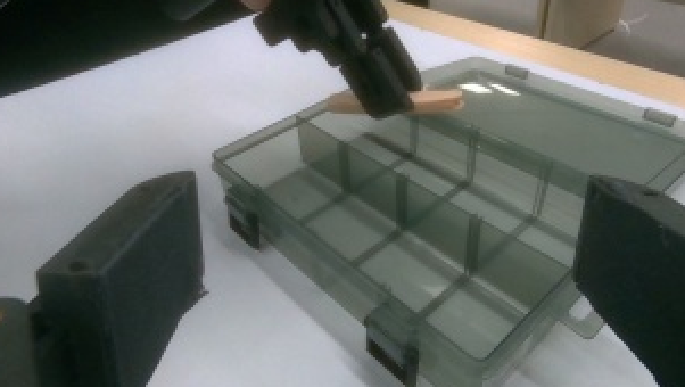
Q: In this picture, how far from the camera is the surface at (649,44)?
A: Roughly 184.1 centimetres from the viewpoint.
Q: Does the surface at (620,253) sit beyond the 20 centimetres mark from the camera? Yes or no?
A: No
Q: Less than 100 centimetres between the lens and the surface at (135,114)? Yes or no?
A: Yes
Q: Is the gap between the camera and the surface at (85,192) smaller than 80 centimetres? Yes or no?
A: Yes
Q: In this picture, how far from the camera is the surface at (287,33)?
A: Its depth is about 22.6 centimetres.
